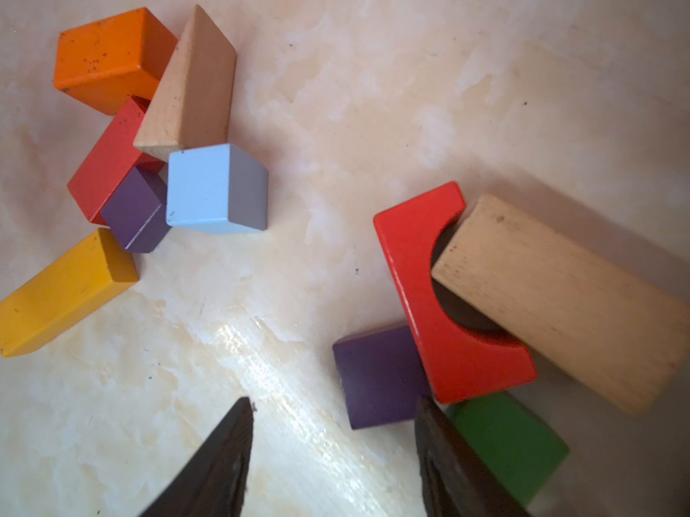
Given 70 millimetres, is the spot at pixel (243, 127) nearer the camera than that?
no
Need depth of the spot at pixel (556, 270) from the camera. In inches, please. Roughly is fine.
3 inches
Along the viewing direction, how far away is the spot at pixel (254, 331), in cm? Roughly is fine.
13 centimetres
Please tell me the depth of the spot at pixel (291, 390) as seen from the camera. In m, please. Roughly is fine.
0.13 metres
